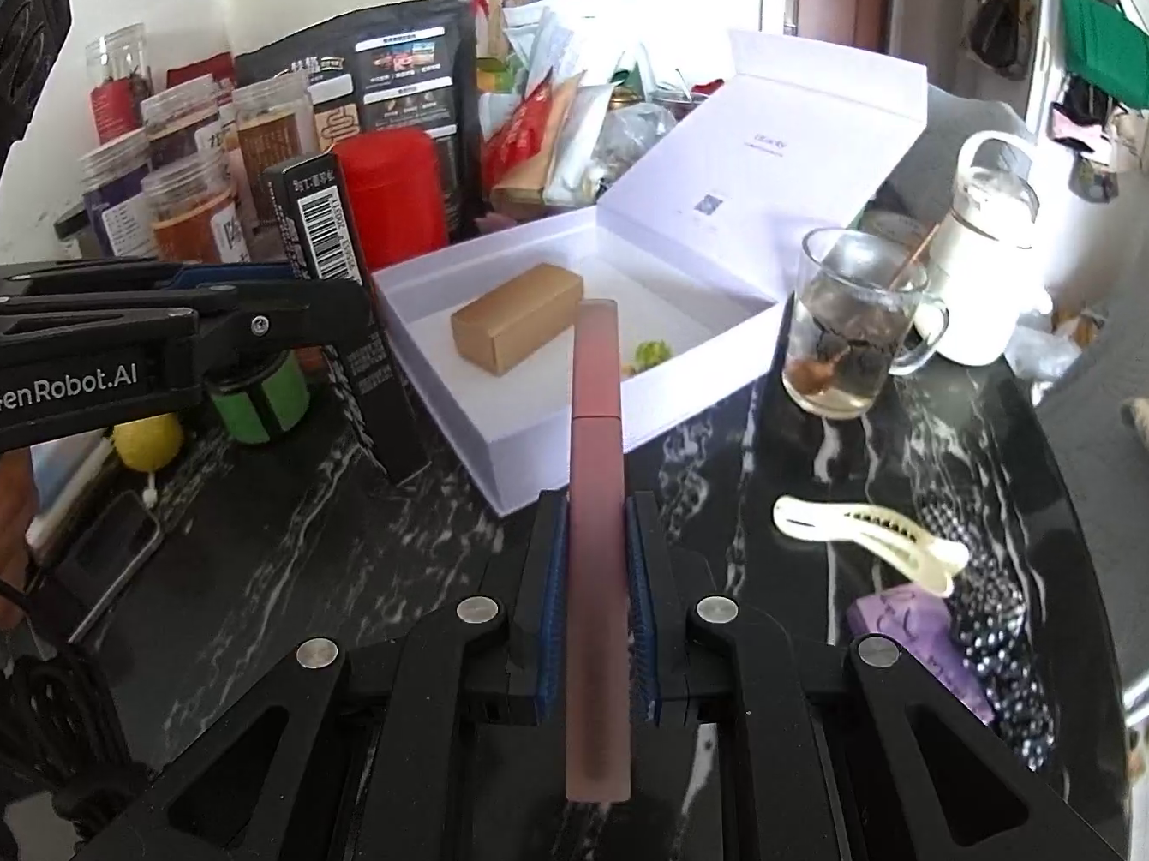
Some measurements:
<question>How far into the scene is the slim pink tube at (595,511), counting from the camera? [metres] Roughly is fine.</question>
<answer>Approx. 0.12 metres.</answer>
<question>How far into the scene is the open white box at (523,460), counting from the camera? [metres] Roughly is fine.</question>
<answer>Approx. 0.27 metres.</answer>
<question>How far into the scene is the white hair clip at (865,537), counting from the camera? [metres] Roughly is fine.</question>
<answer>Approx. 0.24 metres.</answer>
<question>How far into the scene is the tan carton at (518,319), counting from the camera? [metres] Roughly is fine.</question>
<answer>Approx. 0.36 metres.</answer>
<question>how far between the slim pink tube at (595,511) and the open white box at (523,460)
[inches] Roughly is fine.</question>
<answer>Approx. 6 inches.</answer>
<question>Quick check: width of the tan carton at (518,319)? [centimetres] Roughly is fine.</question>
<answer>Approx. 6 centimetres.</answer>
